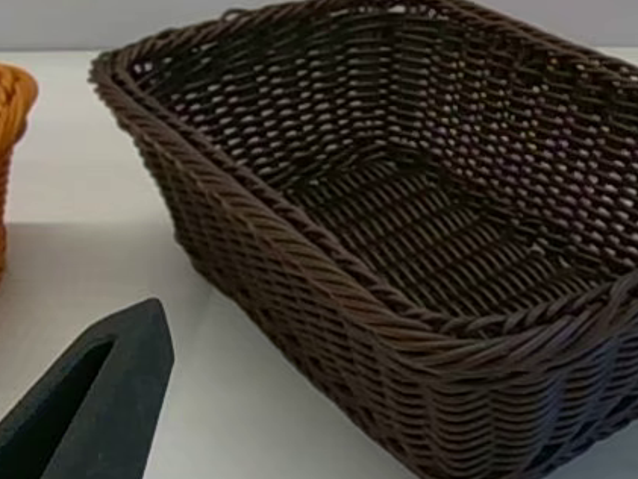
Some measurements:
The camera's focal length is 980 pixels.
estimated depth of the point at (412, 191) ... 53cm
the dark basket @ (464, 211) z-depth ... 51cm
the point at (403, 170) vs the point at (155, 469) nearer ... the point at (155, 469)
estimated depth of the point at (417, 140) ... 55cm
depth reading for the point at (579, 34) ... 71cm
range to the point at (335, 366) ... 38cm
the point at (87, 320) camera depth ... 48cm
the dark basket @ (464, 211) to the point at (417, 140) straight line ... 6cm
